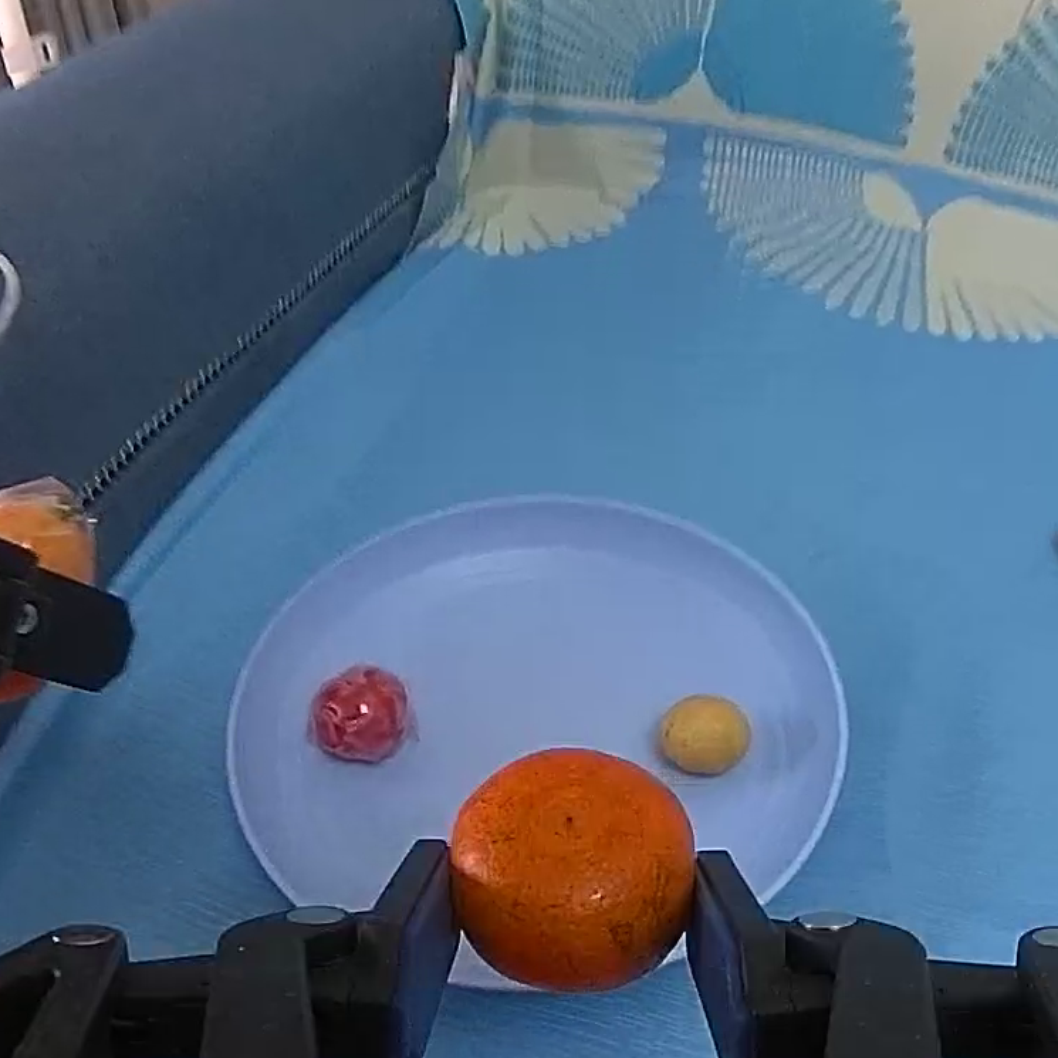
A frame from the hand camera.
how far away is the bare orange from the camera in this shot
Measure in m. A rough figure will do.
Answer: 0.13 m
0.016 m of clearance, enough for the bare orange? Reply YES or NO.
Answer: NO
